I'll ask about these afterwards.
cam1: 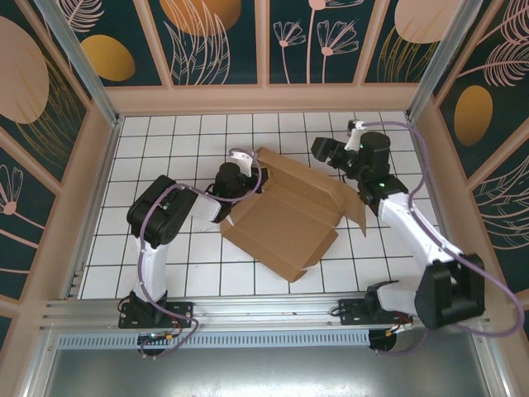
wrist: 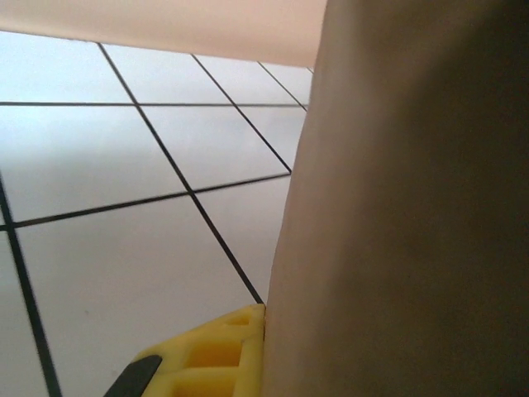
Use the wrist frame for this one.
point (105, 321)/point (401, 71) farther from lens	point (105, 321)
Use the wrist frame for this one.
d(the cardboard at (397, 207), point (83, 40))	34.8 centimetres
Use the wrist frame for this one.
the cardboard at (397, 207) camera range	4.5 centimetres
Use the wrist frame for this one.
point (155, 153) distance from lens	23.5 centimetres
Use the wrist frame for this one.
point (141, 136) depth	24.0 centimetres
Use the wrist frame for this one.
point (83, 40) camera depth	30.0 centimetres
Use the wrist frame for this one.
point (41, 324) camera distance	13.6 centimetres
